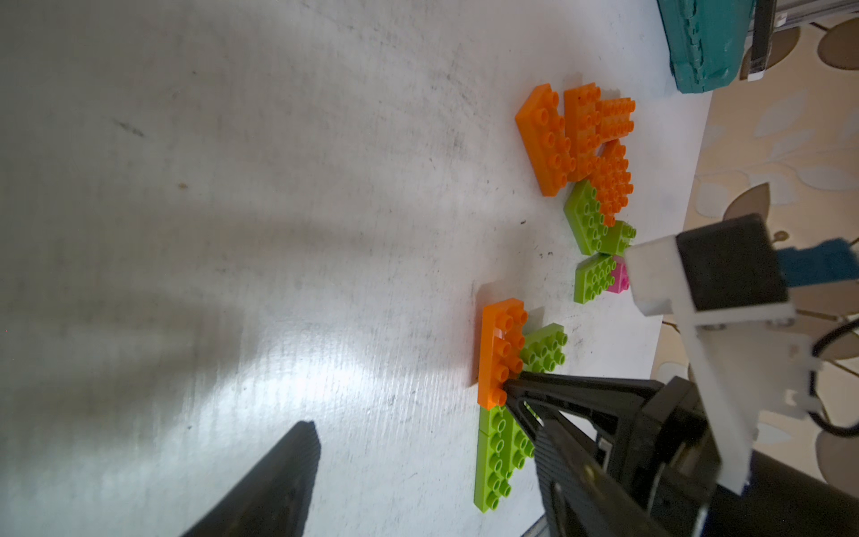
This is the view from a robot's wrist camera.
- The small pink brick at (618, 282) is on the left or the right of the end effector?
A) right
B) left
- A
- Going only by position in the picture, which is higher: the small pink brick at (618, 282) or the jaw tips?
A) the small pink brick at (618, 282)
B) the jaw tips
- A
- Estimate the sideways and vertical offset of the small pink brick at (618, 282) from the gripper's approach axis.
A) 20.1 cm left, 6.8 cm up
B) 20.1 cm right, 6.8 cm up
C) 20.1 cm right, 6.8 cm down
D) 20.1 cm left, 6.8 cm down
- C
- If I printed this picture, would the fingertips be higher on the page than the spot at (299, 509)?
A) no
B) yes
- B
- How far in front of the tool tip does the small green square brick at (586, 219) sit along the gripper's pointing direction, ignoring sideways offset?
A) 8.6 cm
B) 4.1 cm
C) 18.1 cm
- C
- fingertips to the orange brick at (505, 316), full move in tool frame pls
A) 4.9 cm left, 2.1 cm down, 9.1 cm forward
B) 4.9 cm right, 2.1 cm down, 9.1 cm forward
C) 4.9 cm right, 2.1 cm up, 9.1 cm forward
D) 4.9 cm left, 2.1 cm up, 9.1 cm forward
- B
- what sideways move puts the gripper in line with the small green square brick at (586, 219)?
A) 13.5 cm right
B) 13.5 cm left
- A
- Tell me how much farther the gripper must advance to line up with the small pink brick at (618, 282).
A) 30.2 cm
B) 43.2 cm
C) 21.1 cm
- C
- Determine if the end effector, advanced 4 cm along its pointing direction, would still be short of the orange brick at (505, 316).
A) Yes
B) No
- A
